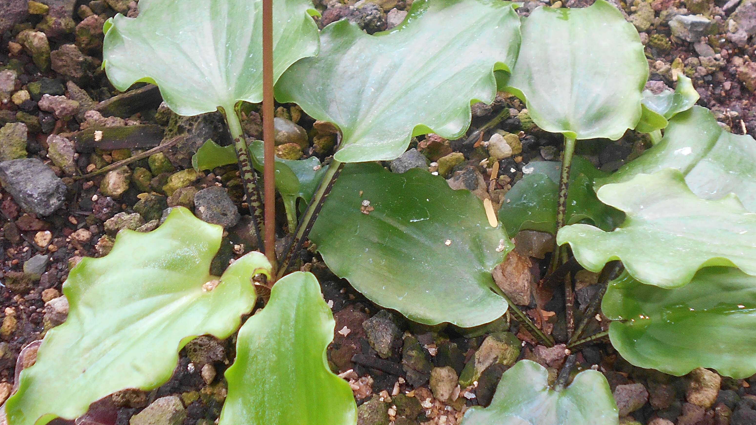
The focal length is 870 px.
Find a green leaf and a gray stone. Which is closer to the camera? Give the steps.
Green leaf: at (289, 416), depth ≈ 25.6 cm
Gray stone: at (33, 186), depth ≈ 34.4 cm
Depths: 25.6 < 34.4
Closer to the camera: green leaf
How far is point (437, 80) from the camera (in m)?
0.327
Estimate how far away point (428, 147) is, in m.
0.369
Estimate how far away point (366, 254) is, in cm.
32.1
